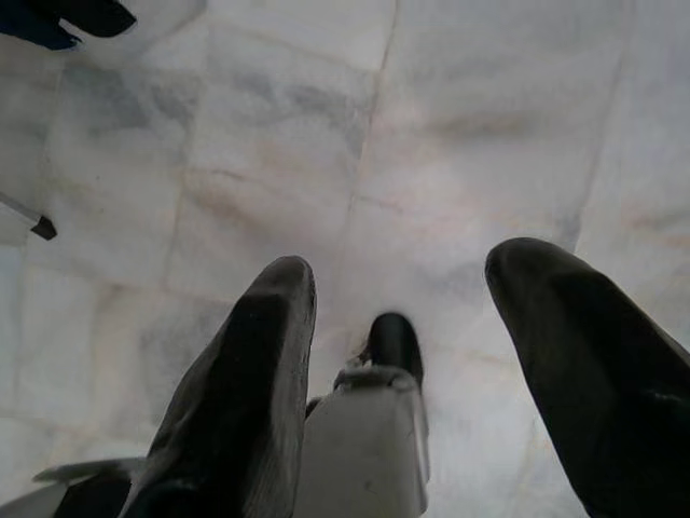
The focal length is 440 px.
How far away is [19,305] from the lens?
2.491ft

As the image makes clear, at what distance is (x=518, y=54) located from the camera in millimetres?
631

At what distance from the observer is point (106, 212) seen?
73.7 centimetres

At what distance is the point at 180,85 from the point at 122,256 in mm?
299

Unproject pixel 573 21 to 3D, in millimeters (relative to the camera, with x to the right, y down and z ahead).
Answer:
(326, -338, 622)

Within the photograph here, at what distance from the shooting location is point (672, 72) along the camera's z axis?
1.987 feet

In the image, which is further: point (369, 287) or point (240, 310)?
point (369, 287)

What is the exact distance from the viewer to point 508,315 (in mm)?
93

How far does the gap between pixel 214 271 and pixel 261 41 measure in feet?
1.229

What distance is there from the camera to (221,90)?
2.297 ft

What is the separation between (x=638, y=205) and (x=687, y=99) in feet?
0.519

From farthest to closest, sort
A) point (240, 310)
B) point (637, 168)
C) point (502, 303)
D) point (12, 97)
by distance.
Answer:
1. point (12, 97)
2. point (637, 168)
3. point (502, 303)
4. point (240, 310)

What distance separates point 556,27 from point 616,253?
33.6 centimetres

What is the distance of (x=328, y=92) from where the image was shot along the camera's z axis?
67.2 cm

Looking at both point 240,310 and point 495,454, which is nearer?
point 240,310

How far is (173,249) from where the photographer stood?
70.9 centimetres

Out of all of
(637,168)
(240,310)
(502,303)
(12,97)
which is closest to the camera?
(240,310)

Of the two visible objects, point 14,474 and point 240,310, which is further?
point 14,474

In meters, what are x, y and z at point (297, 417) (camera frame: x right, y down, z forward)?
(-0.008, 0.028, 0.075)

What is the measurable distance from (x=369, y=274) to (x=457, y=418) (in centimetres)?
24.5

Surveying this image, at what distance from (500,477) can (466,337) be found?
0.205 m

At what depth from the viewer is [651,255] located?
0.611 meters

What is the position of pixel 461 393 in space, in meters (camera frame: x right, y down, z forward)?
(0.168, 0.199, 0.631)
